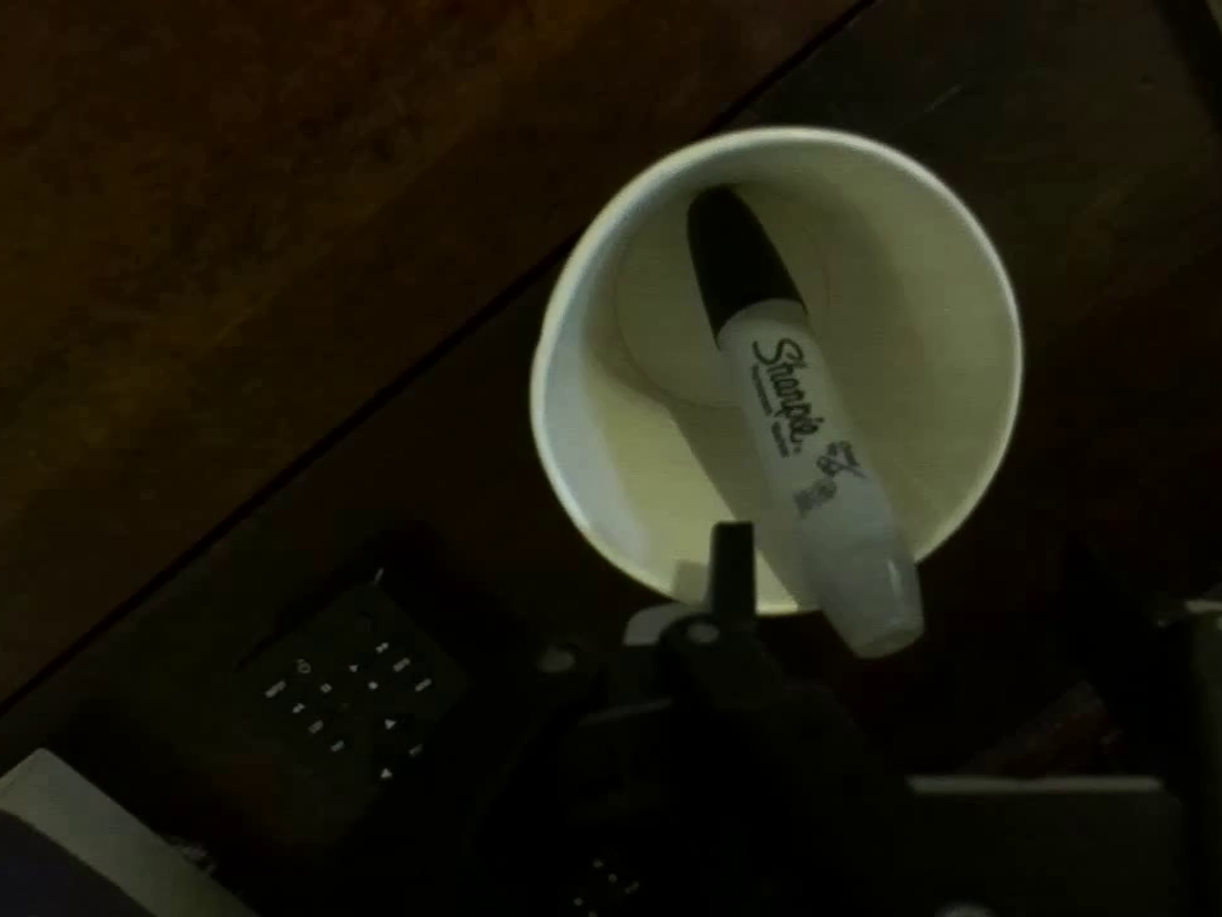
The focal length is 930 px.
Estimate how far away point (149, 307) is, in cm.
25.8
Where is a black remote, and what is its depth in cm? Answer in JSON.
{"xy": [353, 688], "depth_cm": 26.5}
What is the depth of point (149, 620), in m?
0.284
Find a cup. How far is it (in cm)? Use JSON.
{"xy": [951, 312], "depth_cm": 19.9}
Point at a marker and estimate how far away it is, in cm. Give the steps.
Pixel: (806, 420)
Edge pixels: (752, 442), (842, 403)
Span in pixels = sqrt((842 - 752)**2 + (442 - 403)**2) = 98 px
True span ~ 2.1 cm
Depth = focal length * true span / span in pixels = 930 * 2.1 / 98 = 19.9 cm
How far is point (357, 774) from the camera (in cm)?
27.4
